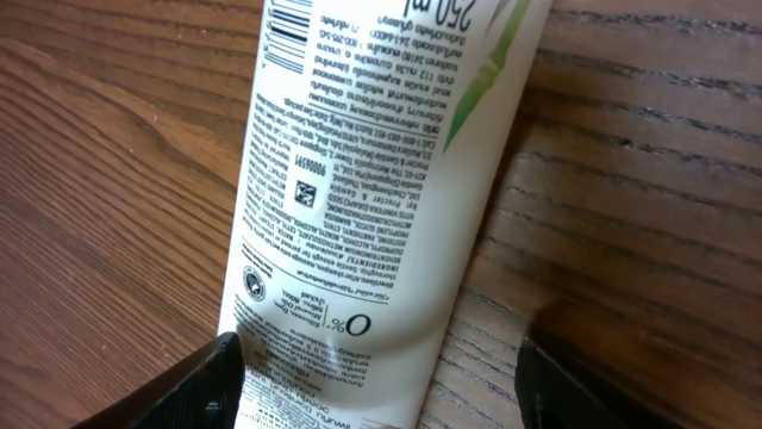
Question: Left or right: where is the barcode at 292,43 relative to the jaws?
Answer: left

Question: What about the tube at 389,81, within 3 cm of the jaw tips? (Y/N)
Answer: N

